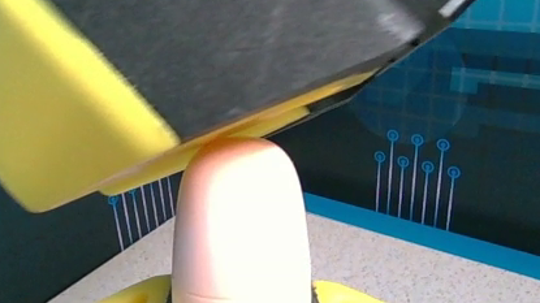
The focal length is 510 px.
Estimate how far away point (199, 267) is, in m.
0.066
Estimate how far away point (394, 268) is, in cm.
66.8
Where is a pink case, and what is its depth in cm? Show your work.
Position in the image: (238, 282)
Edge pixels: (172, 289), (311, 289)
Apparent size = 311 - 172 = 139 px
Actual size ≈ 1.9 cm
Distance = focal length * actual size / apparent size = 510 * 1.9 / 139 = 7.0 cm
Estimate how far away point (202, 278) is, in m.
0.066
